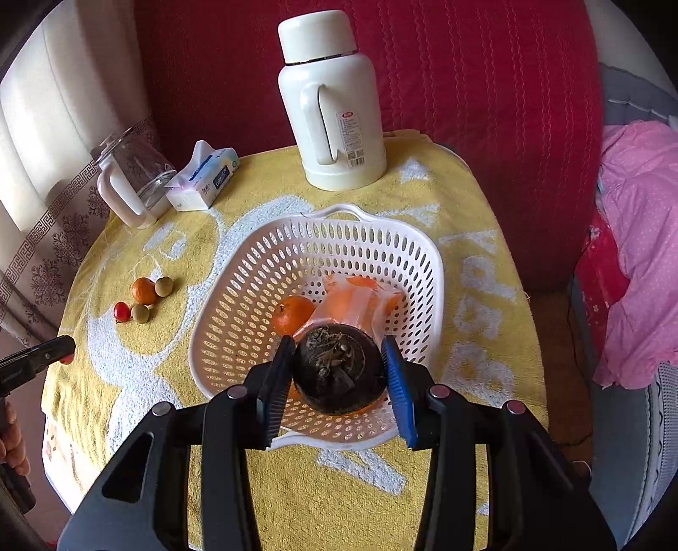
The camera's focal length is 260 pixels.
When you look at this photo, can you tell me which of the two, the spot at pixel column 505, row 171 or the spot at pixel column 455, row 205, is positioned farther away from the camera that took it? The spot at pixel column 505, row 171 is further.
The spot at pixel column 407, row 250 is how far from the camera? That's 0.199 meters.
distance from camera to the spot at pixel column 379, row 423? 0.137 meters from the camera.
